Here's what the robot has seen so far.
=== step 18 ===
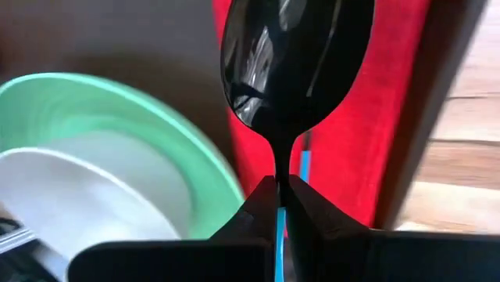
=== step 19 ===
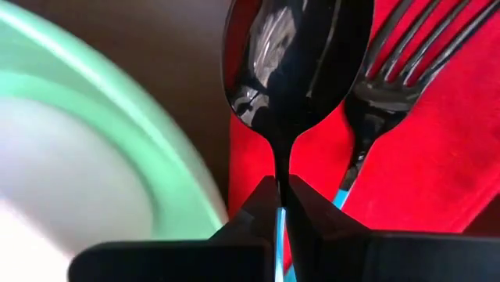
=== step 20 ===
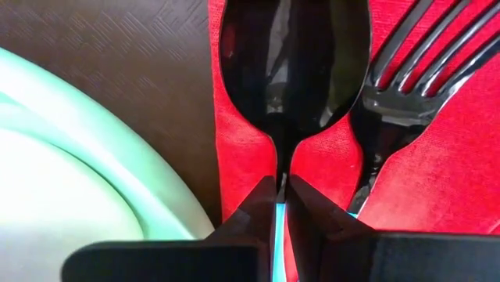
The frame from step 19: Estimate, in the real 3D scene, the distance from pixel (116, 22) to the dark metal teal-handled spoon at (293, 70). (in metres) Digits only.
0.091
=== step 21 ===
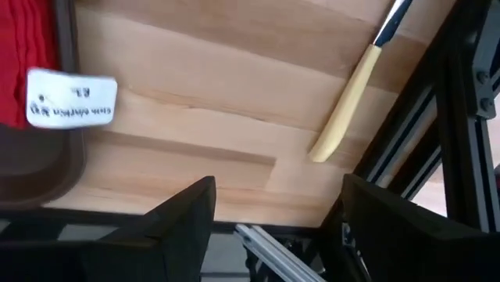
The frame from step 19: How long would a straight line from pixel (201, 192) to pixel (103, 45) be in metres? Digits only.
0.092
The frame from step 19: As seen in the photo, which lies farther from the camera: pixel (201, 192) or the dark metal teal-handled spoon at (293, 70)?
pixel (201, 192)
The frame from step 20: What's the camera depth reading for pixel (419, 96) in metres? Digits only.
0.085
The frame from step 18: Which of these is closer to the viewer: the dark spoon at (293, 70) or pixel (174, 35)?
dark spoon at (293, 70)
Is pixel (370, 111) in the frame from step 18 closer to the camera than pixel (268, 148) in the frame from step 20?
No
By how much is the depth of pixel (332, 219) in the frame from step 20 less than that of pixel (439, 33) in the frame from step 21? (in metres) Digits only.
0.137
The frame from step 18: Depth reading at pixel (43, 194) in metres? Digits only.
0.231
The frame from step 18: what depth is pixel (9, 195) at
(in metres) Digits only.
0.212
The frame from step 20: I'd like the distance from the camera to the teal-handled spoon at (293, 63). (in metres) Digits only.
0.085
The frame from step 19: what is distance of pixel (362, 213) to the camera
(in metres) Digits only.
0.130
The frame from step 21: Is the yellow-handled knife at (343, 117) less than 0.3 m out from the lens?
Yes
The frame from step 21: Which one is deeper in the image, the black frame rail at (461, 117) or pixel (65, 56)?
black frame rail at (461, 117)
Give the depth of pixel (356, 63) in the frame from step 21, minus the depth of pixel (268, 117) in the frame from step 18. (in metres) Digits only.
0.111
